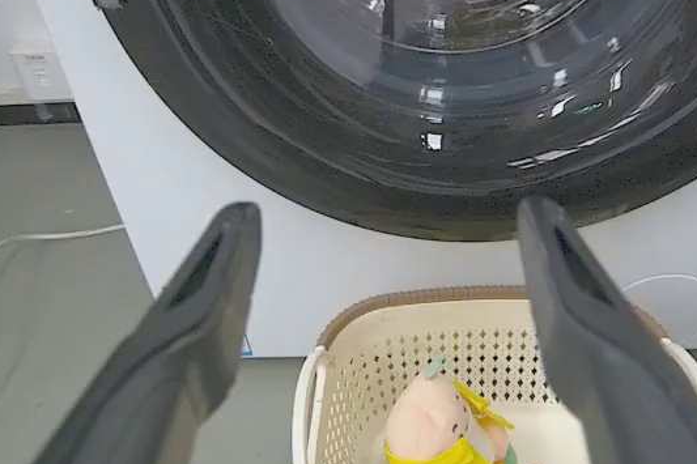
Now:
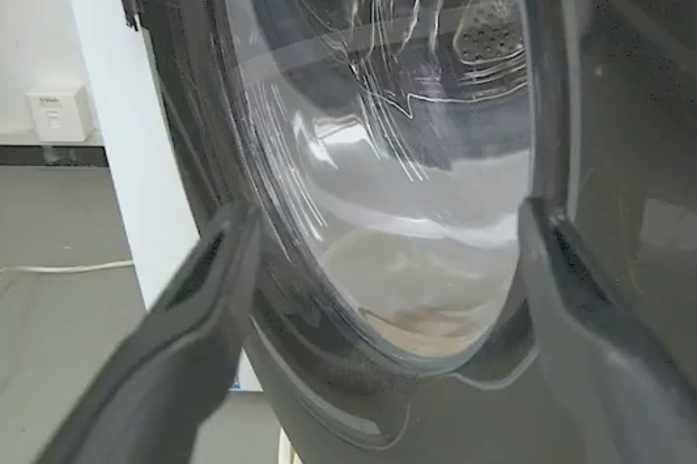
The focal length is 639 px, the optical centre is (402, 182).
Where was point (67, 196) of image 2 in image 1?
[62, 156]
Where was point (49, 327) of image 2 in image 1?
[56, 297]
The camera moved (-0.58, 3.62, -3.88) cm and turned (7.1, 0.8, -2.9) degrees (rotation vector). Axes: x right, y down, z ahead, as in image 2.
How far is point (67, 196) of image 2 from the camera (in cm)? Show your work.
Same point in image 1: (62, 156)
Lens distortion: small
With the camera's turn undone = (62, 156) rotated by (-7.1, -0.8, 2.9) degrees = (50, 218)
Shift in y = 218 - 196 = 22 px
Pixels from centre = 218 - 182 = 36 px
Depth = (focal length · move down - pixels from centre · move ahead) / shift = (639 · 3.62 - 36 · (-3.88)) / 22 = (2313.18 - (-139.68)) / 22 = 2452.86 / 22 = 111.5 cm
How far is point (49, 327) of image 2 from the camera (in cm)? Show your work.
Same point in image 1: (56, 297)
Lens distortion: small
With the camera's turn undone = (56, 297) rotated by (-7.1, -0.8, 2.9) degrees = (26, 363)
Shift in y = 363 - 327 = 36 px
Pixels from centre = 363 - 182 = 181 px
Depth = (focal length · move down - pixels from centre · move ahead) / shift = (639 · 3.62 - 181 · (-3.88)) / 36 = (2313.18 - (-702.28)) / 36 = 3015.46 / 36 = 83.8 cm
